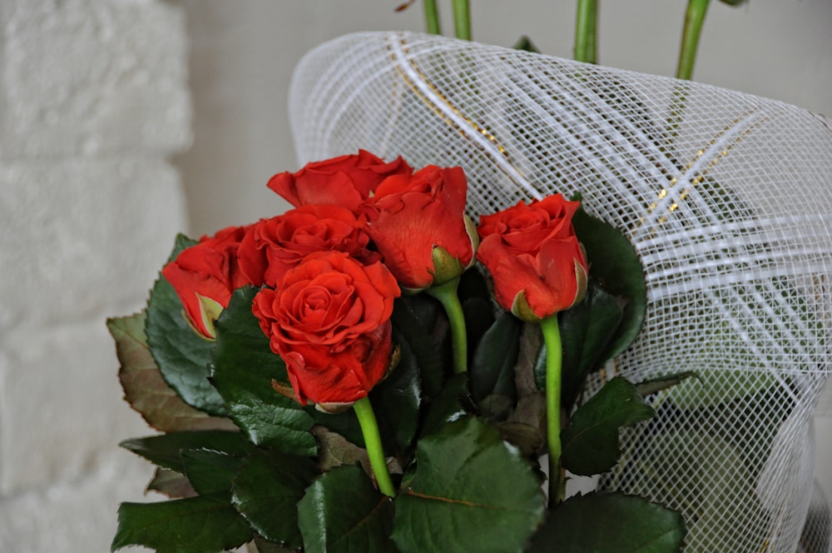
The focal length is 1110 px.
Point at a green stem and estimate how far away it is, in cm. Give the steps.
Pixel: (553, 405)
Edge pixels: (552, 316), (555, 505)
Apparent size = √((555 - 552)² + (505 - 316)²) = 189 px
True size ≈ 6.4 cm
Depth = focal length × true size / apparent size = 1110 × 6.4 / 189 = 37.6 cm
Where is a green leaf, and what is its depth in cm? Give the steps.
Pixel: (180, 346)
Edge pixels: (178, 236), (201, 410)
Apparent size = √((201 - 178)² + (410 - 236)²) = 176 px
True size ≈ 6.7 cm
Depth = focal length × true size / apparent size = 1110 × 6.7 / 176 = 42.3 cm
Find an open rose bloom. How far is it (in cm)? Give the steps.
Pixel: (330, 326)
Edge pixels: (327, 253), (335, 403)
Apparent size = √((335 - 327)² + (403 - 253)²) = 150 px
True size ≈ 4.5 cm
Depth = focal length × true size / apparent size = 1110 × 4.5 / 150 = 33.3 cm
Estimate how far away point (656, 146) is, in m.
0.409
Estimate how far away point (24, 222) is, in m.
0.603
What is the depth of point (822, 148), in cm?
40.6
